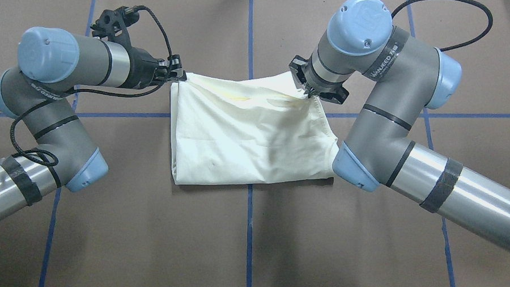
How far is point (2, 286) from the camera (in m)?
0.760
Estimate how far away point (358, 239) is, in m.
0.801
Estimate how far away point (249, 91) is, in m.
0.855
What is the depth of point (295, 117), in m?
0.869
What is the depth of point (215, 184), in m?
0.831
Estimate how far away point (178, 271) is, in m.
0.776
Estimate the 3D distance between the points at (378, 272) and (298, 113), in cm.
36.7
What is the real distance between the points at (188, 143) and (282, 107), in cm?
21.4
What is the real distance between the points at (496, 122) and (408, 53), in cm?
50.1
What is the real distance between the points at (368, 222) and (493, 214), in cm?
32.7
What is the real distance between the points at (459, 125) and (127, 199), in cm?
74.6
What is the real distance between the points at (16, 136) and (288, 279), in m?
0.673
